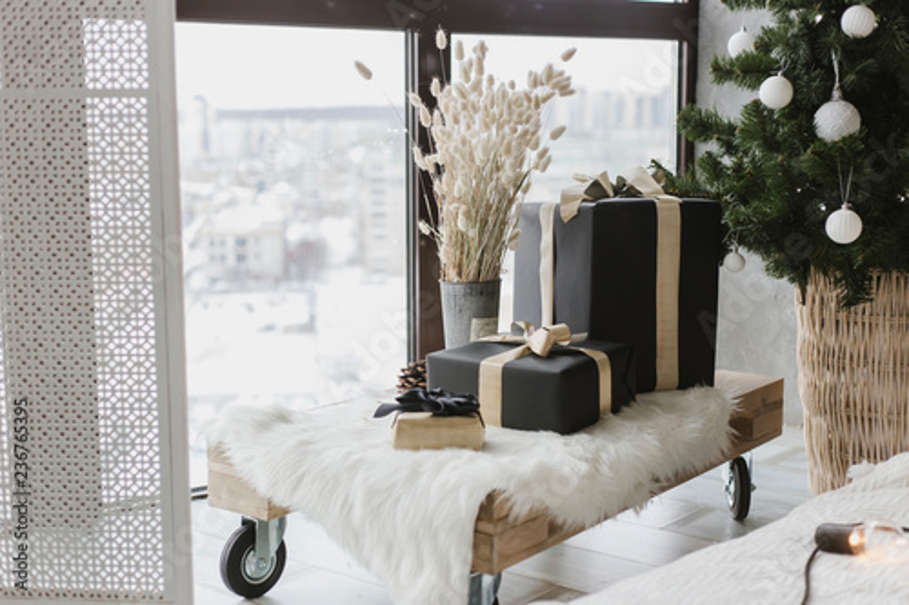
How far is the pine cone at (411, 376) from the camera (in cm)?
235.9
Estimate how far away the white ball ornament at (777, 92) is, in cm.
207.8
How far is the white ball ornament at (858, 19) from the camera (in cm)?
199.9
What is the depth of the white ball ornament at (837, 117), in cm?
205.3
